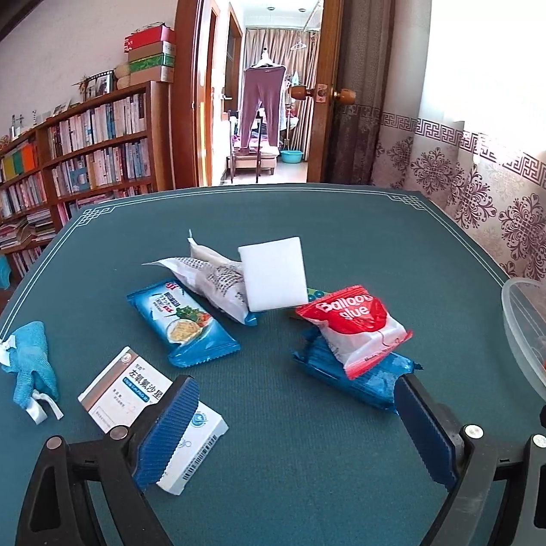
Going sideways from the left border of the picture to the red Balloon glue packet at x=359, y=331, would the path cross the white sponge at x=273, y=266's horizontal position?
yes
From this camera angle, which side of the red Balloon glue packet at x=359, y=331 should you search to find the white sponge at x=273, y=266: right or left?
left
